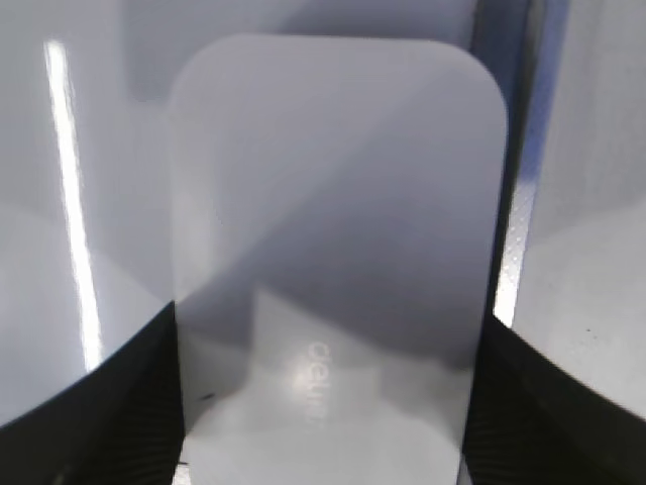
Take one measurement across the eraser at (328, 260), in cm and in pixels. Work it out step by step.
True size ≈ 5.8 cm
Edge pixels: (174, 260), (490, 260)
Apparent size = 490 - 174 = 316 px
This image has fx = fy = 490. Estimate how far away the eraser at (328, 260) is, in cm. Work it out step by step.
Distance = focal length × true size / apparent size = 490 × 5.8 / 316 = 9.0 cm
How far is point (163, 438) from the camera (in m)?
0.09
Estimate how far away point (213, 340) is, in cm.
9.6
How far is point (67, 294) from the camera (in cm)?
15.7
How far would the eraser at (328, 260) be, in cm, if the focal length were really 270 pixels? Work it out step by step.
Distance = focal length × true size / apparent size = 270 × 5.8 / 316 = 5.0 cm
